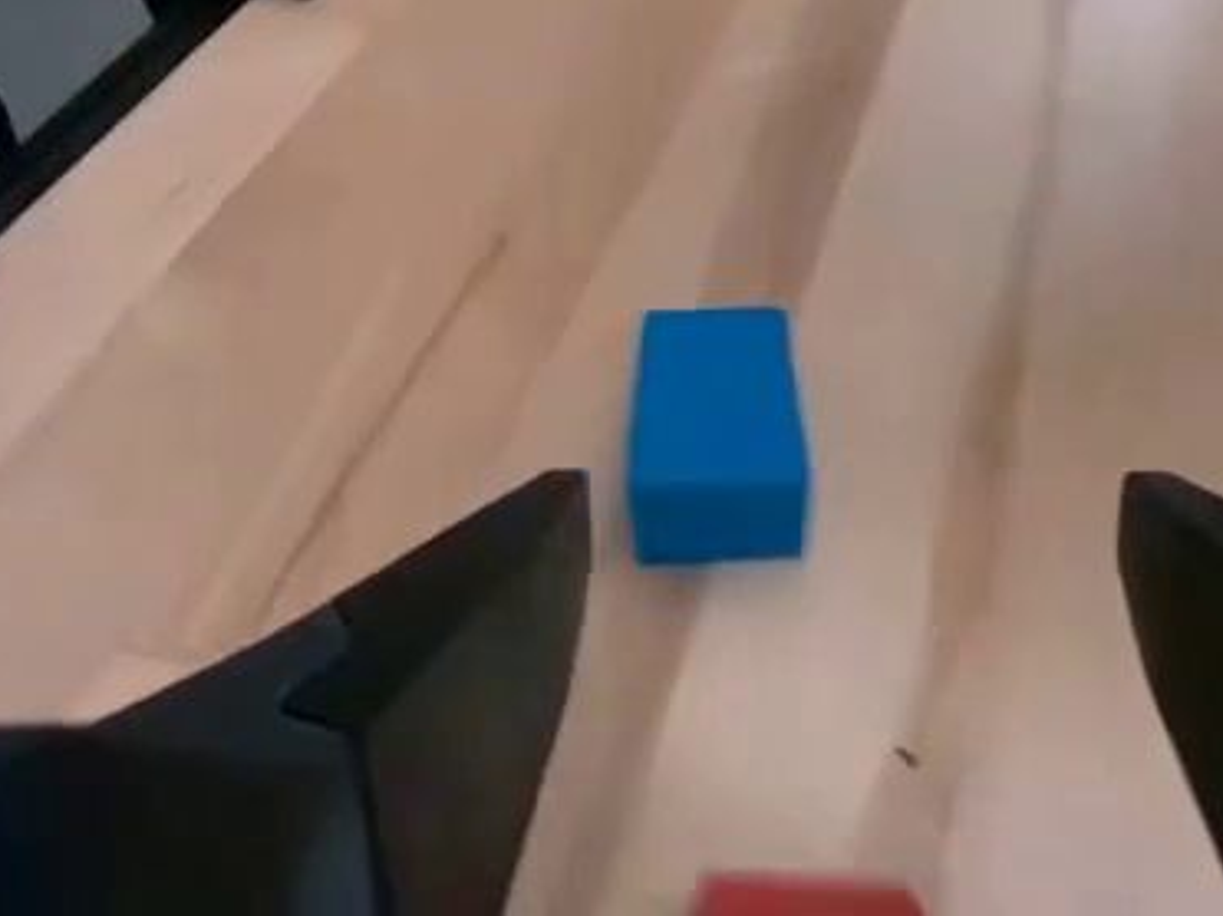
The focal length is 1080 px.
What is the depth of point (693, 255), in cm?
23.8
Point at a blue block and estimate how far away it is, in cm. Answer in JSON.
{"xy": [720, 429], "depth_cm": 18.2}
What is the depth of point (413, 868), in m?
0.067
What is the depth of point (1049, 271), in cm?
23.4
